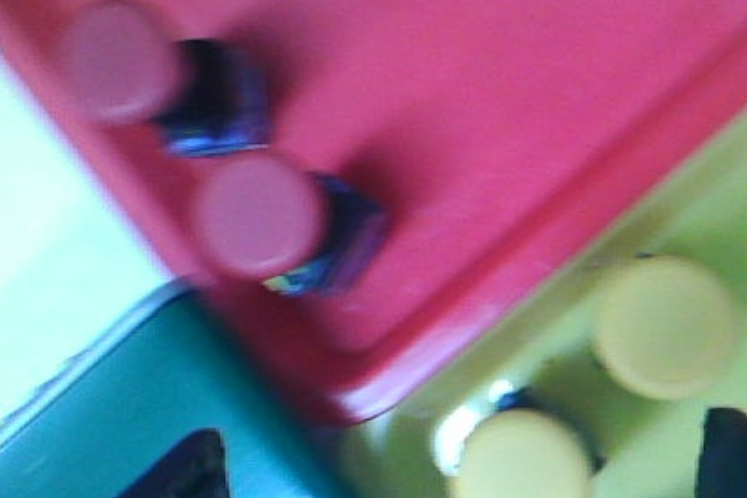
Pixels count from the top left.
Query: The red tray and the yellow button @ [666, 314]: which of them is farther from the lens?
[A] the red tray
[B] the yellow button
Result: [A]
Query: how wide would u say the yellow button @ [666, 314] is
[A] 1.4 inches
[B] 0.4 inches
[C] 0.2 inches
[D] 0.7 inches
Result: [A]
